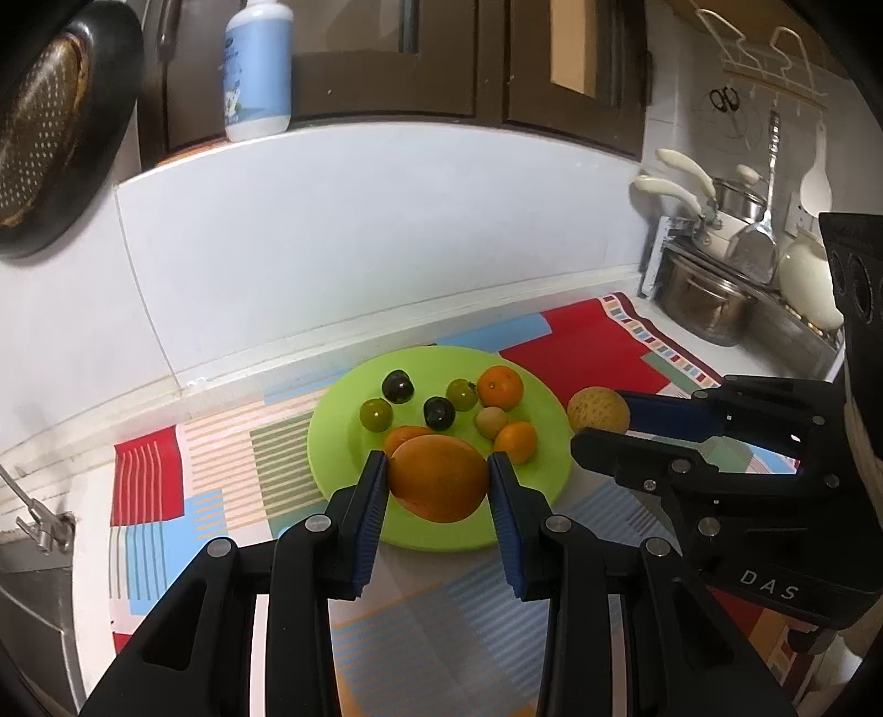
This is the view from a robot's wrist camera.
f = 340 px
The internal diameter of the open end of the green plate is 19 cm.
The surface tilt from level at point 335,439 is 14 degrees.
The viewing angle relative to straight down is 53 degrees.
